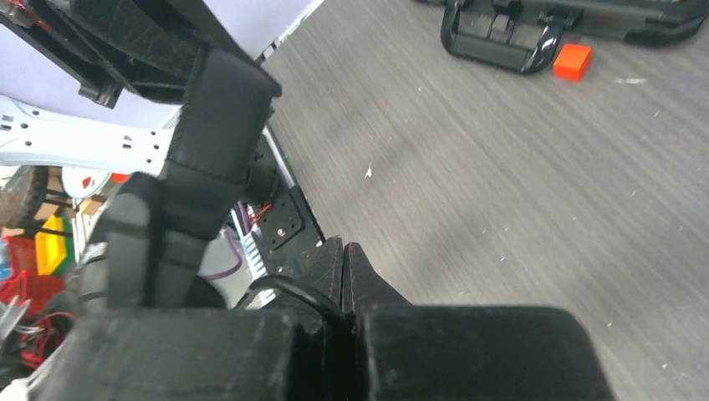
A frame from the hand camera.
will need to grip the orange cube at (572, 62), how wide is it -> 31 millimeters
